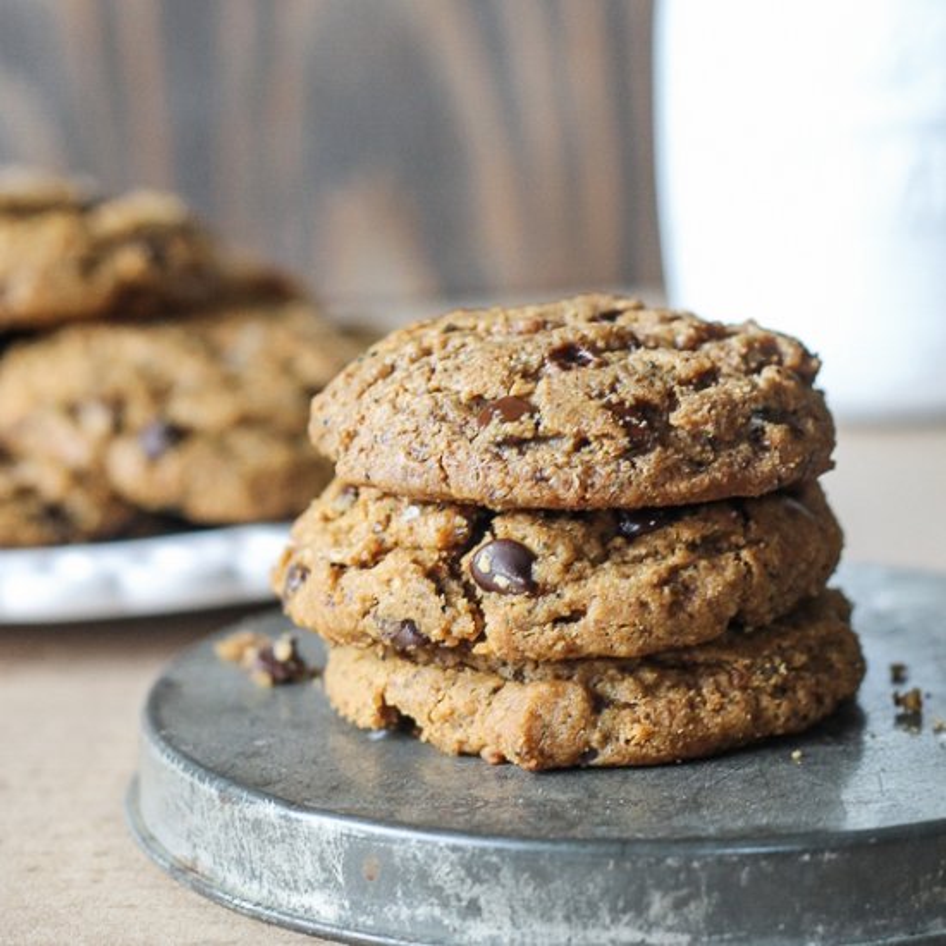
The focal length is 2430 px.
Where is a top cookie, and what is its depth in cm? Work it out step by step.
Location: (578, 408)
Opposite edges: (315, 413), (826, 408)
Size in the image = √((826 − 315)² + (413 − 408)²) = 511 px
True size ≈ 6.9 cm
Depth = focal length × true size / size in the image = 2430 × 6.9 / 511 = 32.8 cm
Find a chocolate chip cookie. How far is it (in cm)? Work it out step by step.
Location: (552, 570)
Opposite edges: (274, 580), (836, 559)
Size in the image = √((836 − 274)² + (580 − 559)²) = 562 px
True size ≈ 7.7 cm
Depth = focal length × true size / size in the image = 2430 × 7.7 / 562 = 33.3 cm
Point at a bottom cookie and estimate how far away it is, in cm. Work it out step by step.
Location: (614, 695)
Opposite edges: (341, 711), (862, 675)
Size in the image = √((862 − 341)² + (711 − 675)²) = 522 px
True size ≈ 7.2 cm
Depth = focal length × true size / size in the image = 2430 × 7.2 / 522 = 33.5 cm
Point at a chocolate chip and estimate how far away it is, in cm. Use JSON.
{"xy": [504, 568], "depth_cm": 32.7}
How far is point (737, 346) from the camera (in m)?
0.343
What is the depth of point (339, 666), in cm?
35.5
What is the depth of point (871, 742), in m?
0.332
